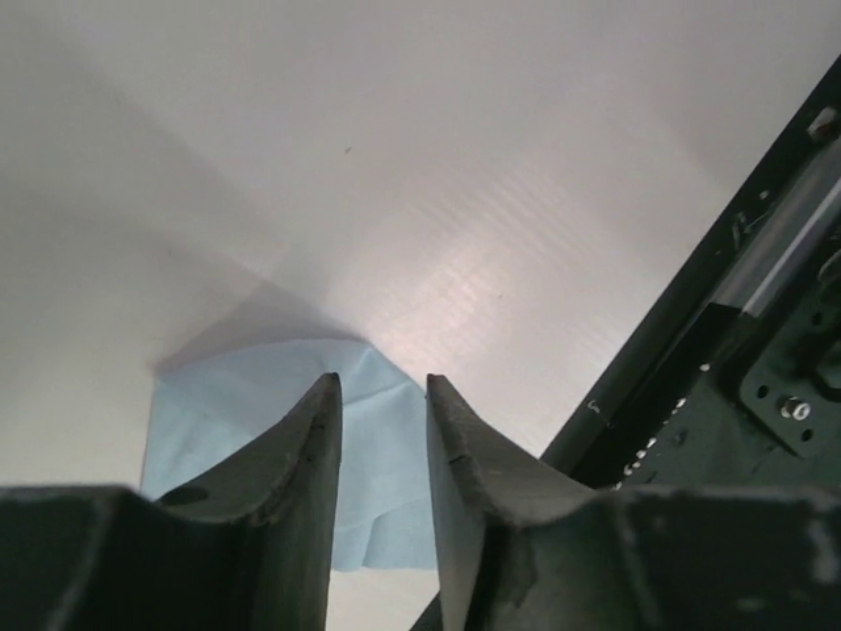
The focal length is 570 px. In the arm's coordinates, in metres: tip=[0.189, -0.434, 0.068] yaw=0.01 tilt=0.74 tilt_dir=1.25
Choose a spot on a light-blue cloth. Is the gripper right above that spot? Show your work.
Light-blue cloth: at (229, 395)
Spot straight below the gripper: (340, 341)
Gap right in the image ≈ -0.039 m
Gap up in the image ≈ -0.017 m
Image right, in the arm's axes = (cos(yaw), sin(yaw)) = (cos(0.01), sin(0.01)) = (1.000, 0.010)
Image up, in the arm's axes = (-sin(yaw), cos(yaw)) = (-0.010, 1.000)
Move = gap right × image right + gap up × image up = -0.039 × (1.000, 0.010) + (-0.017) × (-0.010, 1.000) = (-0.039, -0.017) m
Goal = tip + move = (0.189, -0.434) + (-0.039, -0.017) = (0.150, -0.451) m
Distance to move = √((-0.039)² + (-0.017)²) = 0.043 m
Lined up (within 0.02 m)? 0.043 ≥ 0.02, so no
